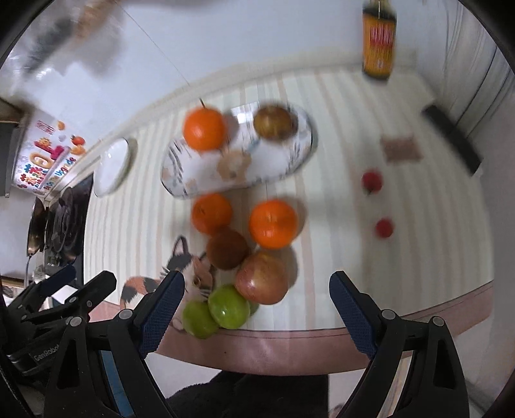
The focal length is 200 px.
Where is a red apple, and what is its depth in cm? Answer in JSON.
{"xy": [262, 278], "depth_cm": 21.2}
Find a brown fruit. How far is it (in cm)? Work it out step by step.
Location: (227, 248)
Opposite edges: (210, 262), (243, 236)
Span in pixels = sqrt((243 - 210)**2 + (262 - 236)**2) = 42 px
Physical span ~ 5.6 cm
Depth = focal length * physical span / span in pixels = 200 * 5.6 / 42 = 26.7 cm
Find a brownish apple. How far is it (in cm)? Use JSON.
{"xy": [275, 122], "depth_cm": 25.5}
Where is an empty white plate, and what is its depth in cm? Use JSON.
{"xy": [111, 167], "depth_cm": 45.4}
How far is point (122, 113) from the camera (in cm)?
39.8
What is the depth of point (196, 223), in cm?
27.4
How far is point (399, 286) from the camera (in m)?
0.209
